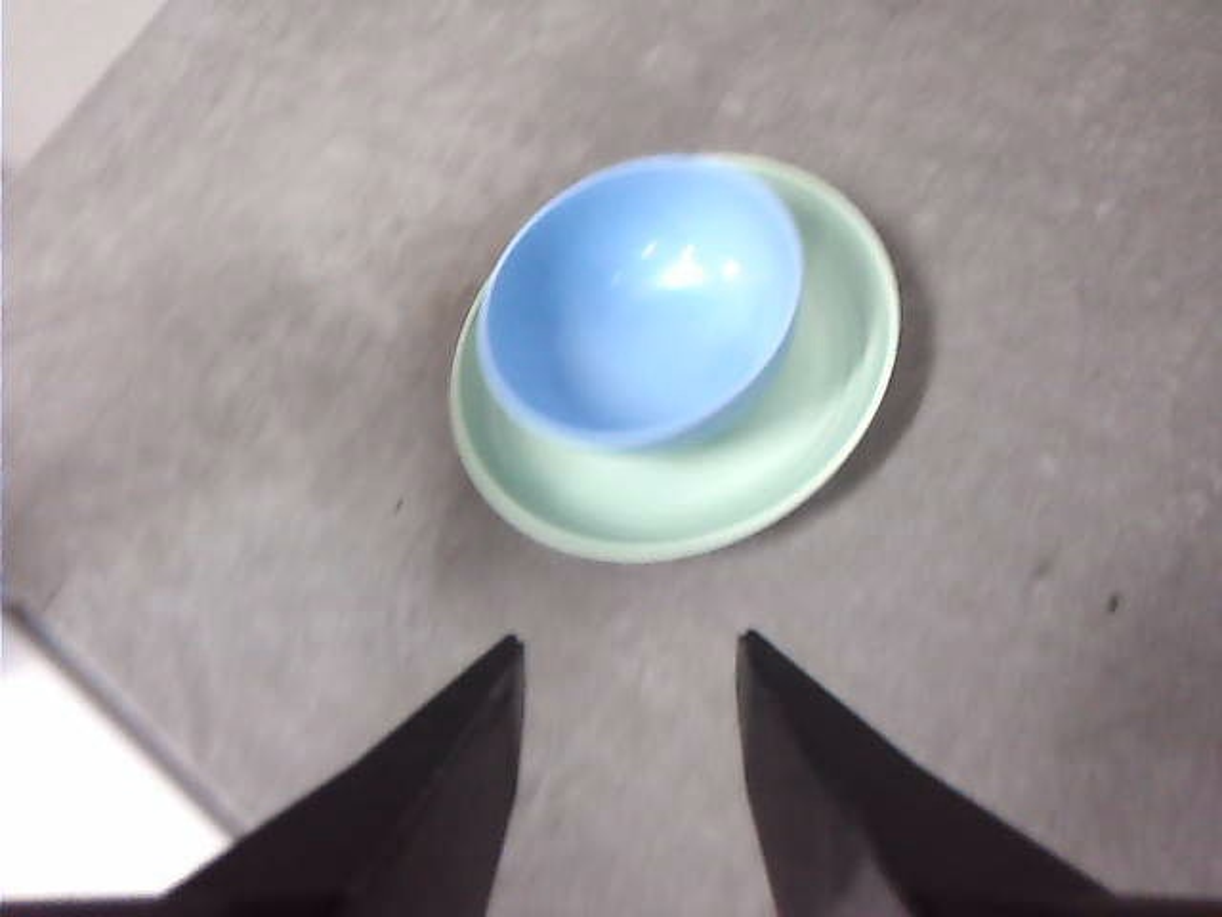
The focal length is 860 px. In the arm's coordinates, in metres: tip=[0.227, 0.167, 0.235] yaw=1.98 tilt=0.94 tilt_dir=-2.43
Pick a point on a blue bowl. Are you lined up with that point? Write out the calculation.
Blue bowl: pixel (642, 304)
Spot straight below the gripper: (855, 824)
Offset right in the picture: about -0.065 m
Offset up in the picture: about 0.217 m
Picture right, in the arm's axes = (cos(yaw), sin(yaw)) = (cos(1.98), sin(1.98)) = (-0.398, 0.917)
Picture up, in the arm's axes = (-sin(yaw), cos(yaw)) = (-0.917, -0.398)
Move = offset right * picture right + offset up * picture up = -0.065 * (-0.398, 0.917) + 0.217 * (-0.917, -0.398) = (-0.173, -0.146) m
New position = tip + move = (0.227, 0.167) + (-0.173, -0.146) = (0.054, 0.021) m
Length of the move = sqrt((-0.173)^2 + (-0.146)^2) = 0.226 m
Lined up (within 0.02 m)? 0.226 >= 0.02, so no
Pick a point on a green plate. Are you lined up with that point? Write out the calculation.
Green plate: pixel (673, 501)
Spot straight below the gripper: (855, 824)
Offset right in the picture: about -0.057 m
Offset up in the picture: about 0.124 m
Picture right, in the arm's axes = (cos(yaw), sin(yaw)) = (cos(1.98), sin(1.98)) = (-0.398, 0.917)
Picture up, in the arm's axes = (-sin(yaw), cos(yaw)) = (-0.917, -0.398)
Move = offset right * picture right + offset up * picture up = -0.057 * (-0.398, 0.917) + 0.124 * (-0.917, -0.398) = (-0.091, -0.102) m
New position = tip + move = (0.227, 0.167) + (-0.091, -0.102) = (0.136, 0.065) m
Length of the move = sqrt((-0.091)^2 + (-0.102)^2) = 0.137 m
Lined up (within 0.02 m)? 0.137 >= 0.02, so no
